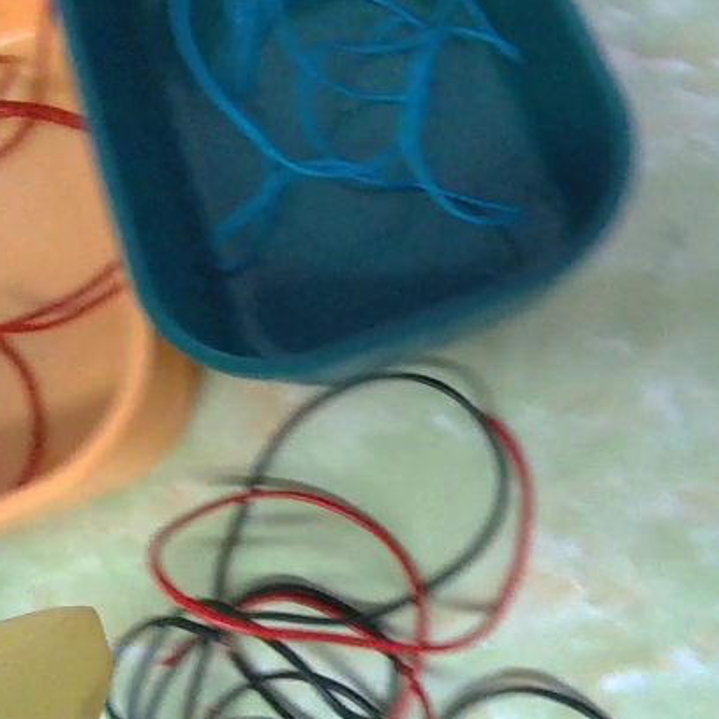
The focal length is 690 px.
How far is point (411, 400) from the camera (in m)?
0.26
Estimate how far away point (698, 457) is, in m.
0.25
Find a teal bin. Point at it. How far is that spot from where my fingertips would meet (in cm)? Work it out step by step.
Where the fingertips would meet: at (447, 634), depth ≈ 9.3 cm
Teal bin: at (356, 275), depth ≈ 27.3 cm
Forward = object depth - fingertip depth = 27.3 - 9.3 = 18.0 cm
Right of the fingertips ≈ -3.3 cm
Down from the fingertips ≈ -7.2 cm
Distance = sqrt(forward^2 + right^2 + down^2) = sqrt(18.0^2 + (-3.3)^2 + (-7.2)^2) = 19.7 cm
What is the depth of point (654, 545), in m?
0.24
